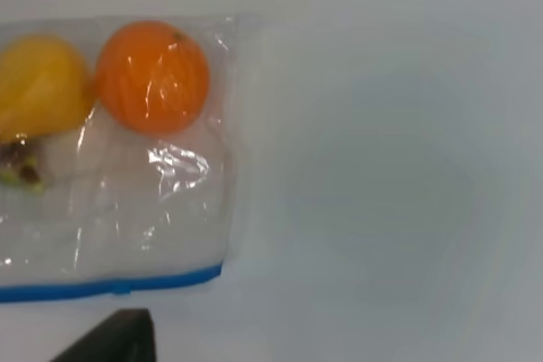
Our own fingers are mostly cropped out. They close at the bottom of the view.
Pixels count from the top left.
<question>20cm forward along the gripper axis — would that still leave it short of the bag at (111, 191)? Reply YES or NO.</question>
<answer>YES.</answer>
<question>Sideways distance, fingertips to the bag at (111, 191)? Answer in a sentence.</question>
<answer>To line the gripper up with the bag at (111, 191), it needs to move 15.3cm to the left.</answer>
